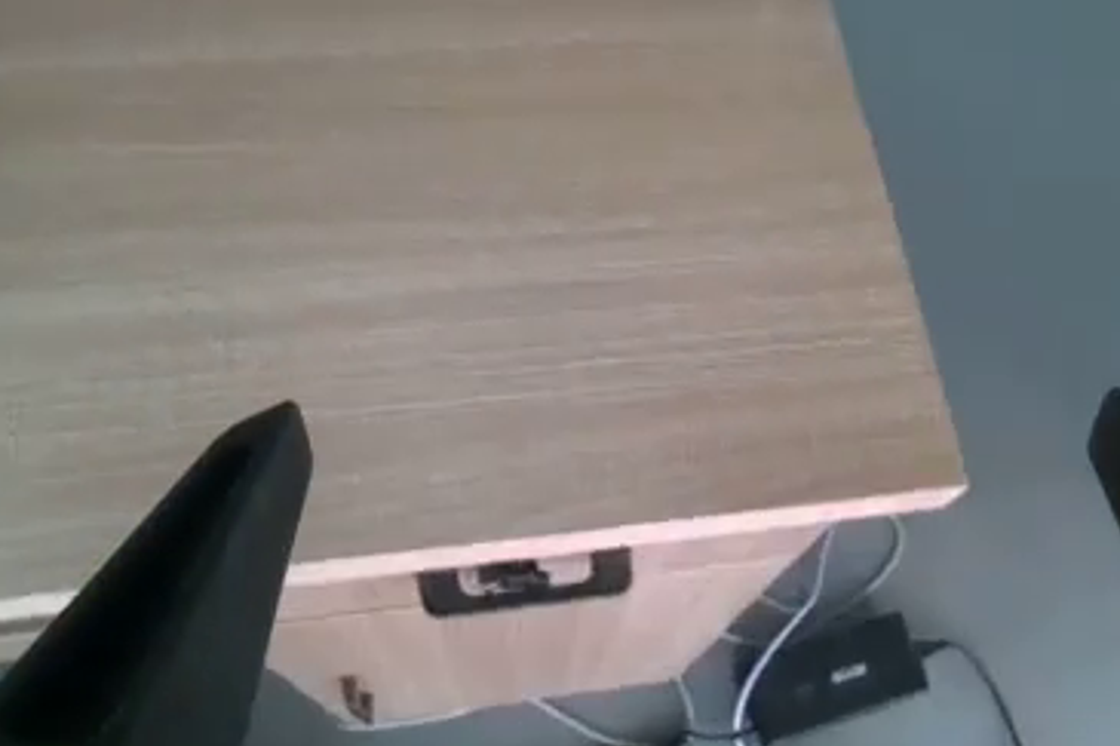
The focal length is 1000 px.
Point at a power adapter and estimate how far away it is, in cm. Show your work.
Position in the image: (848, 670)
Opposite edges: (816, 636), (844, 717)
Apparent size = sqrt((844 - 816)^2 + (717 - 636)^2) = 86 px
Actual size ≈ 9.6 cm
Depth = focal length * actual size / apparent size = 1000 * 9.6 / 86 = 111.6 cm
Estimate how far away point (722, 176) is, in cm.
49.9
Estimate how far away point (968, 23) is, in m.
1.56
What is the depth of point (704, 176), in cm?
49.8
